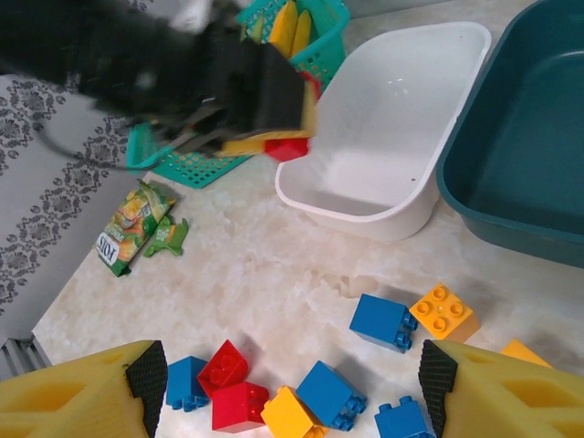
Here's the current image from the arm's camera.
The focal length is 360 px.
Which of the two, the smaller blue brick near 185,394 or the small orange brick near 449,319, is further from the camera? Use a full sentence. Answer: Comparing the smaller blue brick near 185,394 with the small orange brick near 449,319, the object at greater depth is the smaller blue brick.
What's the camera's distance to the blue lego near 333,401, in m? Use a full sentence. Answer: The blue lego near 333,401 lies at roughly 0.267 meters from the camera.
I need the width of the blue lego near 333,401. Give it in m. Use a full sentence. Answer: The physical width of the blue lego near 333,401 comes out to 0.033 meters.
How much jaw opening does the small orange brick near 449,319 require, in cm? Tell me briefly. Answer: The small orange brick near 449,319 measures 3.1 centimeters across.
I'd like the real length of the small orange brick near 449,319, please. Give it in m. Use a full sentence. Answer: From one end to the other, the small orange brick near 449,319 is roughly 0.045 meters.
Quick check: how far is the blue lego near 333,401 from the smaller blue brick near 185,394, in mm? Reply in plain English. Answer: Straight-line distance, the blue lego near 333,401 to the smaller blue brick near 185,394: 152 millimeters.
